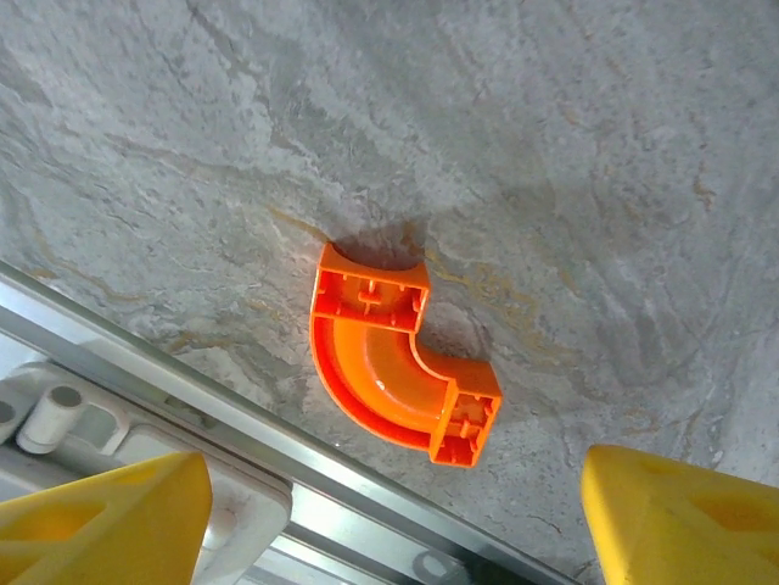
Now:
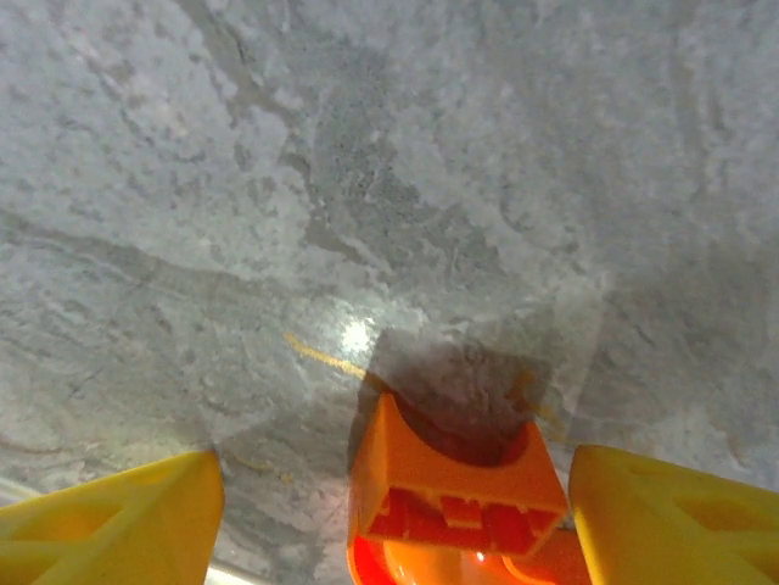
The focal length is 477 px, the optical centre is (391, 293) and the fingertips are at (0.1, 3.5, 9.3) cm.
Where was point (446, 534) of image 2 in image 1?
[362, 314]
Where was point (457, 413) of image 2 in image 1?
[373, 257]
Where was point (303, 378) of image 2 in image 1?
[278, 235]
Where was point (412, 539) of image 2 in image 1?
[342, 316]
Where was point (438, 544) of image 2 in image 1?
[360, 320]
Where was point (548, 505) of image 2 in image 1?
[418, 285]
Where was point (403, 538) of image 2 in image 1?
[336, 314]
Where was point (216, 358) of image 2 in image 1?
[228, 223]
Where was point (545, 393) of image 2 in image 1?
[426, 239]
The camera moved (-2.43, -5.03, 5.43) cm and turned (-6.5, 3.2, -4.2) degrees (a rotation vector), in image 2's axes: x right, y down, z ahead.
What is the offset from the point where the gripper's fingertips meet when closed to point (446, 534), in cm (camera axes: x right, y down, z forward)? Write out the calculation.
Same point in image 1: (362, 314)
Lens distortion: small
Corrected for the turn = (362, 314) rotated by (6.5, -3.2, 4.2) degrees = (336, 257)
Disparity in y = 257 - 534 = -277 px
Pixels from centre = 257 - 293 = -36 px
Depth = (focal length × move down - pixels from centre × move ahead) / disparity = (477 × (-5.03) - (-36) × 5.43) / (-277) = (-2399.31 - (-195.48)) / (-277) = -2203.83 / (-277) = 8.0 cm
Right of the camera = (x - centre x) × depth / focal length = (446 - 391) × 8.0 / 477 = 0.9 cm
Down from the camera = (y - centre y) × depth / focal length = (534 - 293) × 8.0 / 477 = 4.0 cm
Offset = (right, down, depth) - fingertips = (0.9, 4.0, 8.0) - (0.1, 3.5, 9.3) = (0.8, 0.5, -1.3) cm
If I closed now, would that point be between the fingertips? yes
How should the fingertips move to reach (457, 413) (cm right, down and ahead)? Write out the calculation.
Same point in image 1: (373, 257)
Lens distortion: small
Corrected for the turn = (373, 257) rotated by (6.5, -3.2, 4.2) degrees = (350, 199)
Disparity in y = 199 - 413 = -214 px
Pixels from centre = 199 - 293 = -94 px
Depth = (focal length × move down - pixels from centre × move ahead) / disparity = (477 × (-5.03) - (-94) × 5.43) / (-214) = (-2399.31 - (-510.42)) / (-214) = -1888.89 / (-214) = 8.8 cm
Right of the camera = (x - centre x) × depth / focal length = (457 - 391) × 8.8 / 477 = 1.2 cm
Down from the camera = (y - centre y) × depth / focal length = (413 - 293) × 8.8 / 477 = 2.2 cm
Offset = (right, down, depth) - fingertips = (1.2, 2.2, 8.8) - (0.1, 3.5, 9.3) = (1.1, -1.3, -0.5) cm
If I closed now, would that point be between the fingertips? maybe
